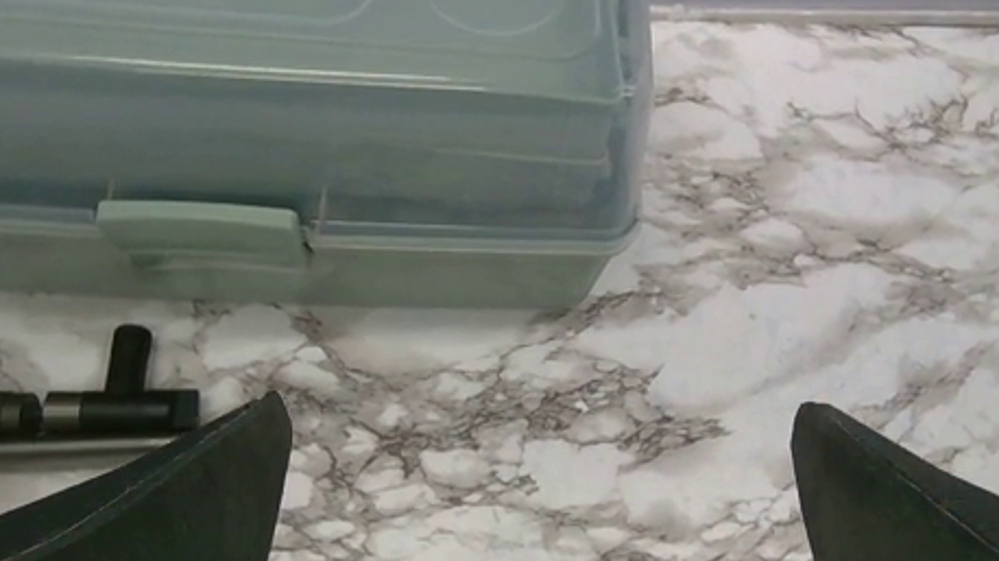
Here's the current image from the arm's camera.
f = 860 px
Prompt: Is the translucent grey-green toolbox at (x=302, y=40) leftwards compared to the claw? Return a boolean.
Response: true

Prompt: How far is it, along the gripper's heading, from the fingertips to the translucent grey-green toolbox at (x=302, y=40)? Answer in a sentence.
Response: Along the tool axis, the translucent grey-green toolbox at (x=302, y=40) sits beyond the tool tip by 22.7 centimeters.

